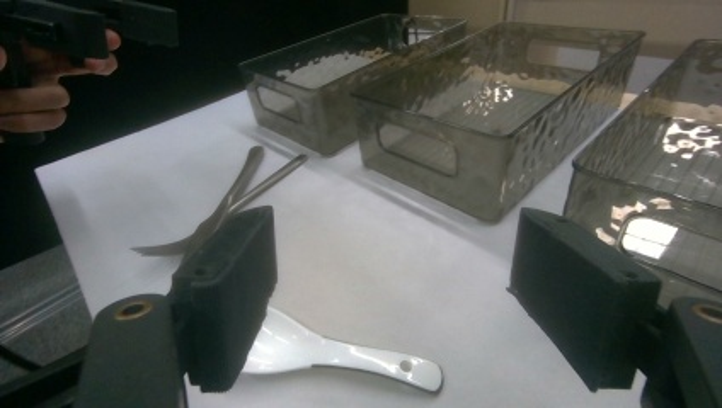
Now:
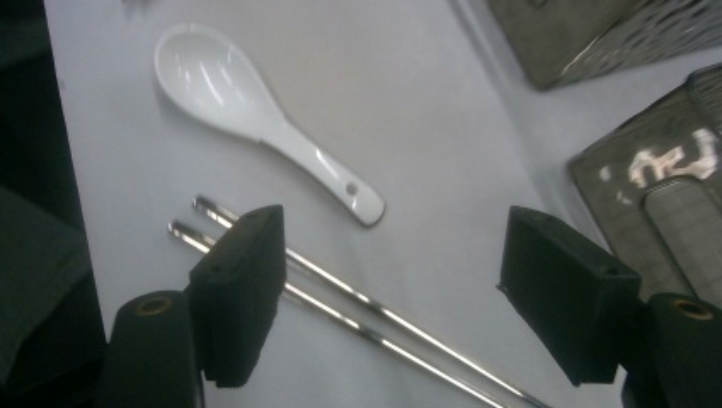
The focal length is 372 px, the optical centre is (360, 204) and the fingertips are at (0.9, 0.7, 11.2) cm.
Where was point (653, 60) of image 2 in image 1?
[552, 167]
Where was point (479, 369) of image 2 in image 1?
out of view
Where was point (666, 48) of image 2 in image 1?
[553, 157]
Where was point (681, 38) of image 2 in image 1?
[556, 148]
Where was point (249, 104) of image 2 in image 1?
[291, 341]
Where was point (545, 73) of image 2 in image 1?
[490, 210]
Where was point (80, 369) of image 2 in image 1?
out of view
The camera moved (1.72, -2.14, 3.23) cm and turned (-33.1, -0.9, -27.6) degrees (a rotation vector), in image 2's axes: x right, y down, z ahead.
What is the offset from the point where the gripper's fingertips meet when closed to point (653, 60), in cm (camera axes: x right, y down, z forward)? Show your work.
Same point in image 1: (552, 167)
Lens distortion: small, but the shift is too small to rely on once the turn is undone
Estimated depth ~ 24.1 cm
Right of the camera ~ 19.2 cm
Down from the camera ~ -9.5 cm
From the fingertips = (right, down, depth) - fingertips = (19.2, -9.5, 24.1) - (0.9, 0.7, 11.2) = (18.3, -10.2, 12.9) cm
Between the fingers? no
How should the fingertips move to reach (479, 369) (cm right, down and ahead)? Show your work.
Same point in image 1: out of view, so can't triangulate
Estimated depth ~ 17.2 cm
Right of the camera = (x - centre x) * depth / focal length = (479 - 360) * 17.2 / 372 = 5.5 cm
Down from the camera = (y - centre y) * depth / focal length = (369 - 204) * 17.2 / 372 = 7.6 cm
From the fingertips = (right, down, depth) - fingertips = (5.5, 7.6, 17.2) - (0.9, 0.7, 11.2) = (4.6, 6.9, 6.0) cm
Between the fingers? no
